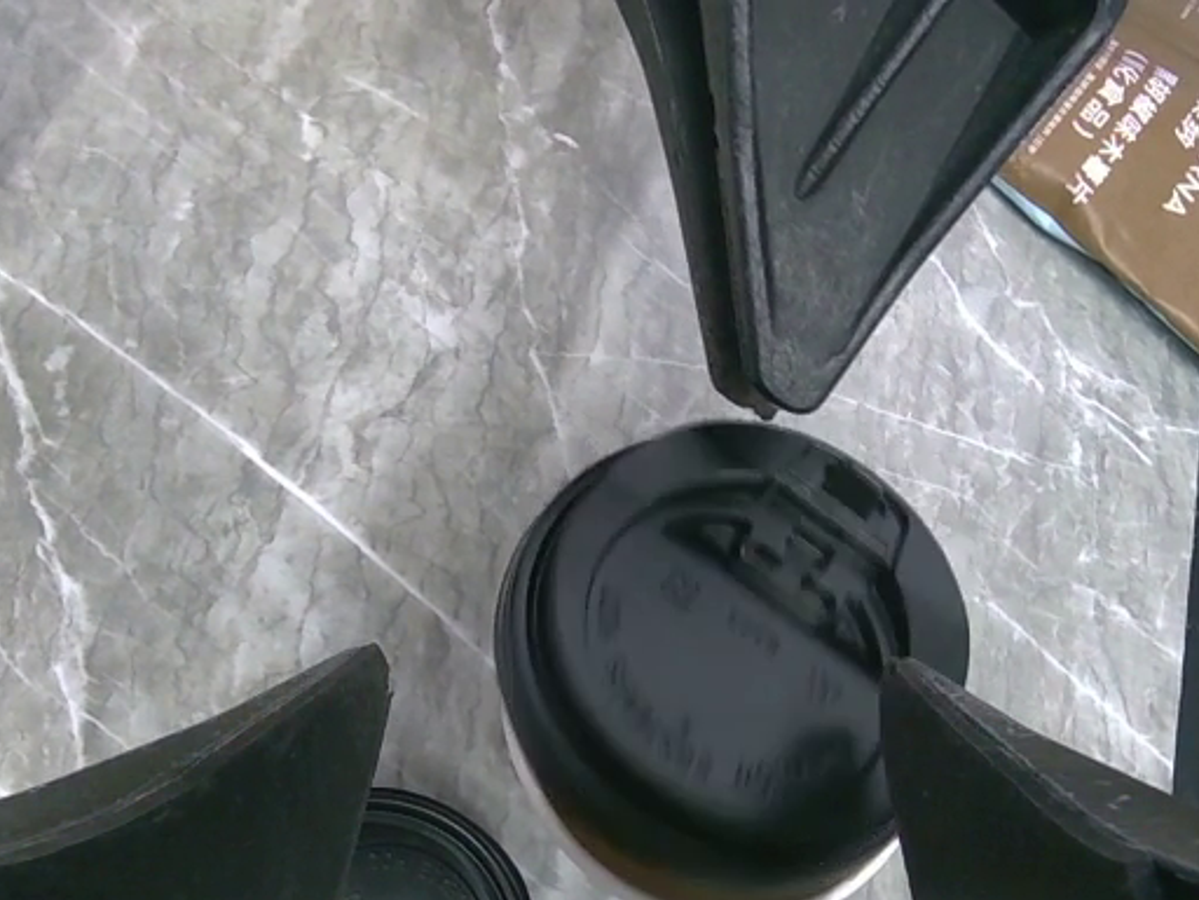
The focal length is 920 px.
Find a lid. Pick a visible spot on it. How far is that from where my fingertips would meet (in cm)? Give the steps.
Where the fingertips would meet: pixel (630, 677), depth ~ 14.9 cm
Lid: pixel (708, 608), depth ~ 15.7 cm
Forward = object depth - fingertip depth = 15.7 - 14.9 = 0.8 cm
Right of the fingertips ~ 1.3 cm
Down from the fingertips ~ -1.1 cm
Distance = sqrt(forward**2 + right**2 + down**2) = sqrt(0.8**2 + 1.3**2 + (-1.1)**2) = 1.9 cm
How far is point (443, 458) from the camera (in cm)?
28.0
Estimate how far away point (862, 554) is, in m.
0.167
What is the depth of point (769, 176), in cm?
14.4
